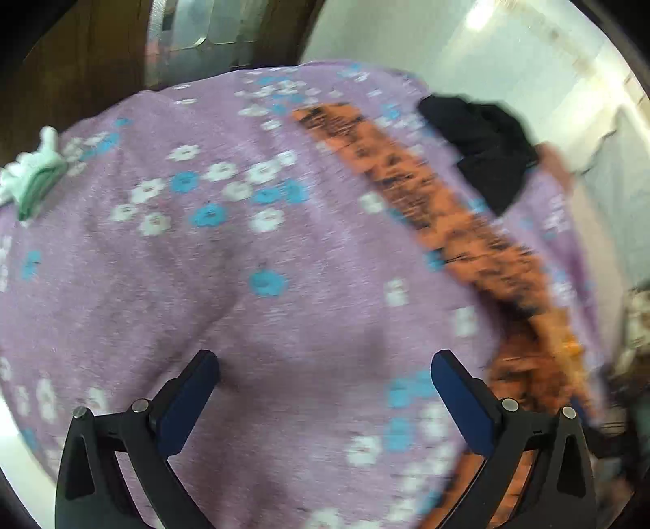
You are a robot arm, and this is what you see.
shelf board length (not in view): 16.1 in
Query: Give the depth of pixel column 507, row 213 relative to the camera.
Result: About 33.0 centimeters.
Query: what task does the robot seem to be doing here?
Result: picking up or sorting cloth items
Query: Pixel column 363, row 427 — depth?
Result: About 11.1 centimeters from the camera.
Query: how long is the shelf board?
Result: 16.1 in
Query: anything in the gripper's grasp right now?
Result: no, jaws are open and empty
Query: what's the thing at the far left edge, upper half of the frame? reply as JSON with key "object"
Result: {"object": "crumpled white and green cloth"}
